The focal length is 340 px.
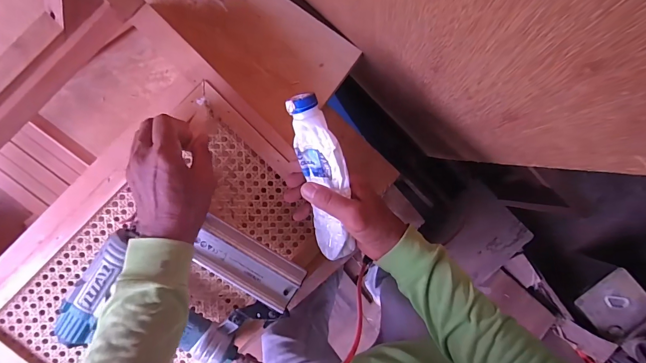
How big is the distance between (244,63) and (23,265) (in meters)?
0.405

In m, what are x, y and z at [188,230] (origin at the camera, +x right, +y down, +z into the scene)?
(-0.141, 0.051, 0.355)

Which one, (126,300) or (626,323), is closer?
(126,300)

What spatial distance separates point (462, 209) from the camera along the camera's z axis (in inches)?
56.72

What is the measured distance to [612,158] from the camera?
0.204 meters

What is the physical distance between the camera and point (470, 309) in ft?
1.115

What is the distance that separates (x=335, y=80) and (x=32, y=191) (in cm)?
50.9

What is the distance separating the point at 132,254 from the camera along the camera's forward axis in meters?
0.340

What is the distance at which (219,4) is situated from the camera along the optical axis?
1.775 ft

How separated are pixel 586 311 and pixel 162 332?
1783 millimetres

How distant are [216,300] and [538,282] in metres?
1.406

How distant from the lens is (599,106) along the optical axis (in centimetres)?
17.0

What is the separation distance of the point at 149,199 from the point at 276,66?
11.51 inches

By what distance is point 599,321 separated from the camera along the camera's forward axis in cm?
144.8

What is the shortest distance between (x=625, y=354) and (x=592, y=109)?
5.841 ft

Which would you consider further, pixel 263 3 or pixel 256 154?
pixel 263 3

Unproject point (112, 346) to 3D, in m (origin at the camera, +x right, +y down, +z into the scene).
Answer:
(-0.184, 0.145, 0.297)

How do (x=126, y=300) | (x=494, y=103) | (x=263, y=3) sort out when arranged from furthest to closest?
(x=263, y=3)
(x=126, y=300)
(x=494, y=103)

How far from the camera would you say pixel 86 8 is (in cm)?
39.7

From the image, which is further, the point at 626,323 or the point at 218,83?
the point at 626,323

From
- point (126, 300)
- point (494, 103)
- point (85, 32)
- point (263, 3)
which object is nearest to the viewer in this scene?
point (494, 103)

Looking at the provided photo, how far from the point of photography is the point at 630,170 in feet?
0.650

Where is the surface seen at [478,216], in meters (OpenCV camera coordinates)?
(0.641, 0.144, 1.403)
